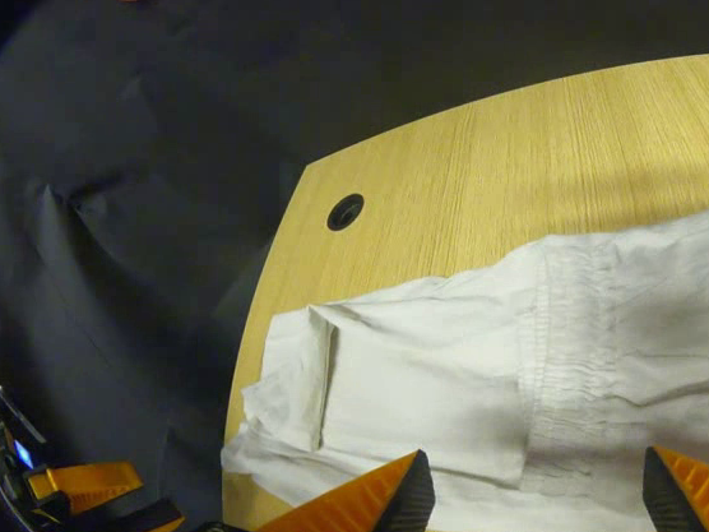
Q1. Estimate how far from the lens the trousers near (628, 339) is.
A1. 0.182 metres

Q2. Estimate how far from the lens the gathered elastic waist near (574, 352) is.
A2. 0.196 metres

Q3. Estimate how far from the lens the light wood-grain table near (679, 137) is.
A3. 0.261 metres

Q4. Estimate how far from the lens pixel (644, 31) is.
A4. 0.273 metres

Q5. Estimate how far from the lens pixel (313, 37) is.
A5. 0.396 metres

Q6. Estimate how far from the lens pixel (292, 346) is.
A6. 0.441 metres

